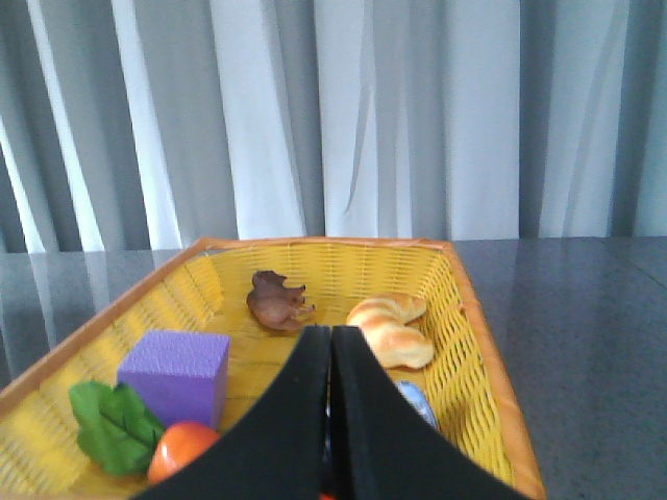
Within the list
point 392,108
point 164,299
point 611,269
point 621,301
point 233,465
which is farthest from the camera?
point 392,108

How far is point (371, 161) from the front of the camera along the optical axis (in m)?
0.71

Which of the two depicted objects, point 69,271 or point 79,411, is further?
point 69,271

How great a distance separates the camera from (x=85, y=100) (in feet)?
2.44

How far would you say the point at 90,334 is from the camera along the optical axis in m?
0.37

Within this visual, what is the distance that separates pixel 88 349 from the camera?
14.28 inches

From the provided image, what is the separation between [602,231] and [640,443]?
45.9cm

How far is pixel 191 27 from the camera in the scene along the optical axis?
0.71 meters

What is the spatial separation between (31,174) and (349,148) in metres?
0.48

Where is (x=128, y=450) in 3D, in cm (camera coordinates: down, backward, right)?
(12.4, -30.3, -11.8)

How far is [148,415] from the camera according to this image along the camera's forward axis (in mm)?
319

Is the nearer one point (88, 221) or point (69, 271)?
point (69, 271)

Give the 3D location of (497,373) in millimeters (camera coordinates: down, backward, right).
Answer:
(82, -312, 101)

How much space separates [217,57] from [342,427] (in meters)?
0.69

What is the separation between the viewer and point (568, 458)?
1.115 ft

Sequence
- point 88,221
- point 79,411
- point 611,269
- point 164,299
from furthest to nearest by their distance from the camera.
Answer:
point 88,221 > point 611,269 > point 164,299 > point 79,411

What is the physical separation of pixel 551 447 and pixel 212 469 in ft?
1.15

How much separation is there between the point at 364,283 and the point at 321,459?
19.84 inches

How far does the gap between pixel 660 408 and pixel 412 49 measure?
19.44 inches

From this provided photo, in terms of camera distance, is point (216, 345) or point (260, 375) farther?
point (260, 375)

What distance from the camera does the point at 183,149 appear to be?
0.76 m

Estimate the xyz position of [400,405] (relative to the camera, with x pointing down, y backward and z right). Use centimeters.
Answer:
(2.6, -8.0, 1.1)

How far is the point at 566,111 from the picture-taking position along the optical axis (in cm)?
68.7
